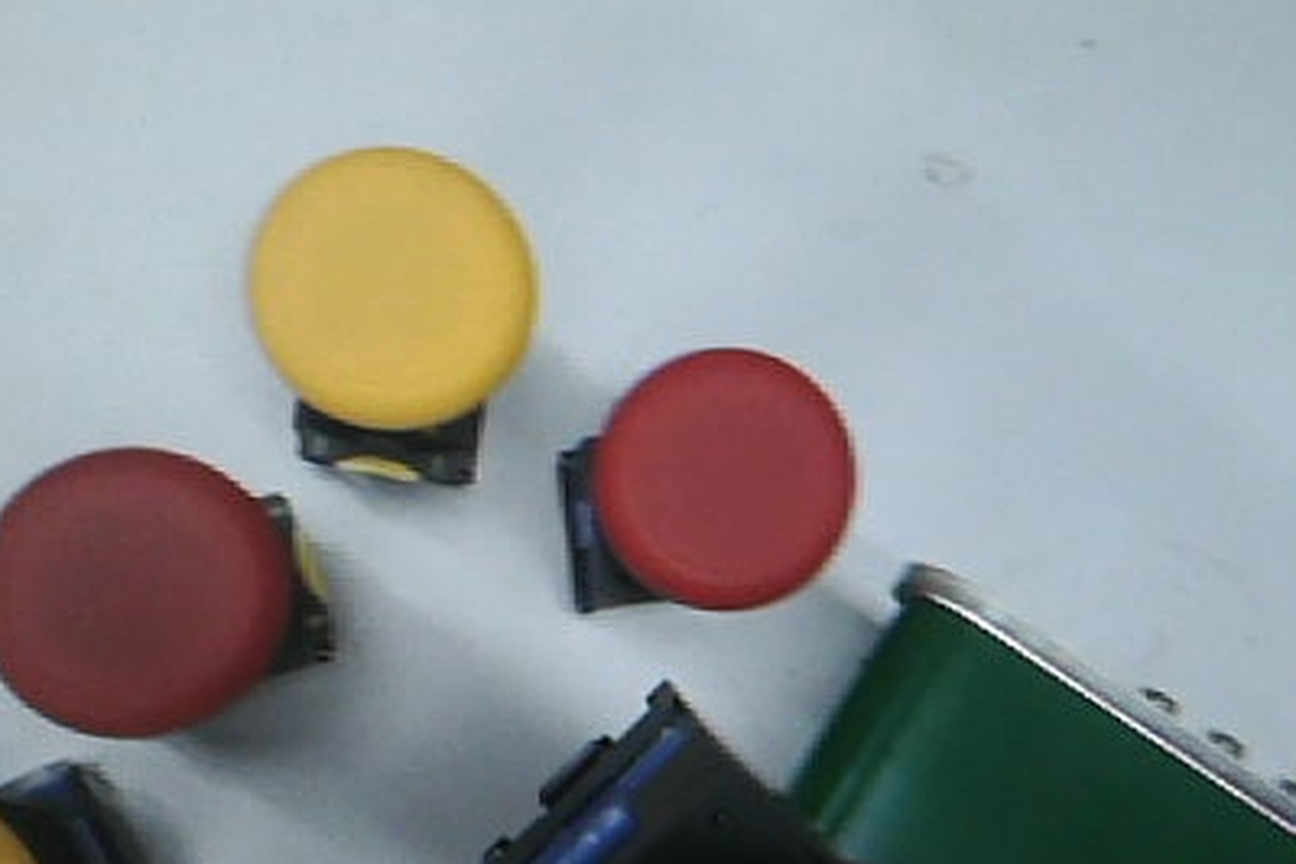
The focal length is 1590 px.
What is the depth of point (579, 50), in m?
0.298
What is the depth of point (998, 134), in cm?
31.6
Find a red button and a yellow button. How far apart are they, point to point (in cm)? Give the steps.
Red button: at (131, 592), depth: about 20.7 cm
Yellow button: at (391, 261), depth: about 21.5 cm
Gap in the image plane: about 5.5 cm
Depth gap = 21.5 - 20.7 = 0.8 cm
Distance = sqrt(gap in the image plane^2 + depth gap^2) = sqrt(5.5^2 + 0.8^2) = 5.6 cm
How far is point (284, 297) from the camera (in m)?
0.213
